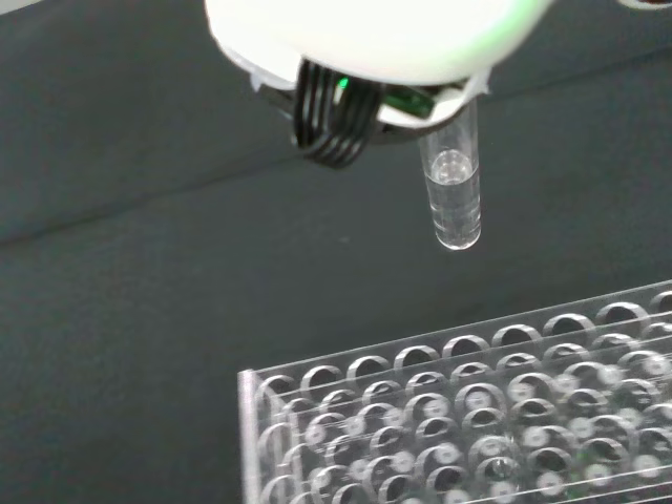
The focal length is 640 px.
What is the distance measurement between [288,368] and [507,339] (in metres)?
0.130

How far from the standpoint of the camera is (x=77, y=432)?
0.417 m

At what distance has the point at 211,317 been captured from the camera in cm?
43.6

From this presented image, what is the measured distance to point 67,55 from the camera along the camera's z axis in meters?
0.639

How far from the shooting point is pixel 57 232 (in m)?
0.515

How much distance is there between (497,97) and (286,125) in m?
0.163

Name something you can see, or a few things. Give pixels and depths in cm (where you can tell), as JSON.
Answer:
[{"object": "rack", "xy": [461, 421], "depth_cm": 35.5}, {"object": "tube", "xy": [453, 194]}]

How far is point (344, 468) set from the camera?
358mm

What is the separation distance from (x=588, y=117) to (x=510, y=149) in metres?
0.056

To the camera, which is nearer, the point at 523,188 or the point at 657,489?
the point at 657,489

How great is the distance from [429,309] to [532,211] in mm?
94

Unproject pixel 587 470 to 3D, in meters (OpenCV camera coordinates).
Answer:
(0.126, 0.111, 0.328)

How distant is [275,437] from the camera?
333mm

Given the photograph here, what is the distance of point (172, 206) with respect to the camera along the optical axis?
1.634 ft

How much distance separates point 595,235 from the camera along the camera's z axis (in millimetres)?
396

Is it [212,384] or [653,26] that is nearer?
[212,384]

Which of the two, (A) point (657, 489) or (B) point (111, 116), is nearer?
(A) point (657, 489)

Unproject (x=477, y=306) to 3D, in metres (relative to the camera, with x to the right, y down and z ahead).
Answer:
(0.084, 0.033, 0.393)
